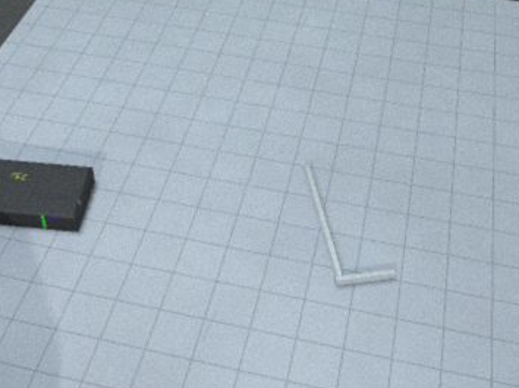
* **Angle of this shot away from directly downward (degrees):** 42 deg
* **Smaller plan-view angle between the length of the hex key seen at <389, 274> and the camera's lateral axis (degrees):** 80 deg
